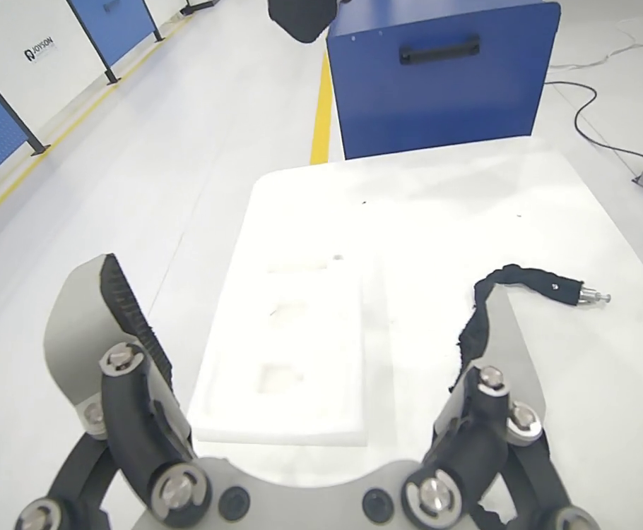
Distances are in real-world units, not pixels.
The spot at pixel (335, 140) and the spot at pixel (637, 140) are 1.44 m apart.
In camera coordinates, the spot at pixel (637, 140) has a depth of 1.50 m.
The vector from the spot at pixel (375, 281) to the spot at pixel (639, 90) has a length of 2.26 m.
